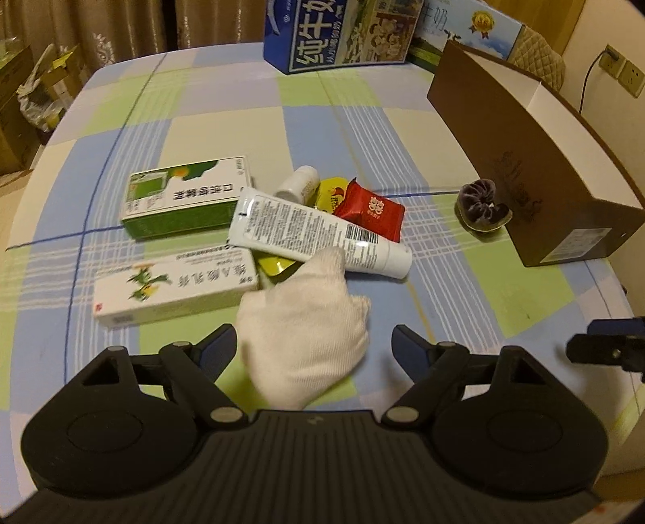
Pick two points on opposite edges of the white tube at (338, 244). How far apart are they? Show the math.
True size ≈ 14.1 cm
Opposite edges: (234, 214), (410, 265)
Size in the image = sqrt((410 - 234)^2 + (265 - 214)^2) = 183 px
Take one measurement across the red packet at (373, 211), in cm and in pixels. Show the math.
True size ≈ 6.0 cm
Opposite edges: (344, 196), (401, 227)
Size in the image = sqrt((401 - 344)^2 + (227 - 196)^2) = 65 px
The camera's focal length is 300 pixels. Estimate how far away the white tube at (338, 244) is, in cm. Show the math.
Distance = focal length * true size / size in the image = 300 * 14.1 / 183 = 23.1 cm
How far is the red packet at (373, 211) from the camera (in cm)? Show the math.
Distance = focal length * true size / size in the image = 300 * 6.0 / 65 = 27.7 cm
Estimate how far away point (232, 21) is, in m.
1.049
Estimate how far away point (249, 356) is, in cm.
17.9
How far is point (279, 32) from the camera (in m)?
0.374
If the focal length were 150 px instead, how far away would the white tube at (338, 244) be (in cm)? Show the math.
Distance = focal length * true size / size in the image = 150 * 14.1 / 183 = 11.6 cm
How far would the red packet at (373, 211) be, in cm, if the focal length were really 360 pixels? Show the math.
Distance = focal length * true size / size in the image = 360 * 6.0 / 65 = 33.2 cm
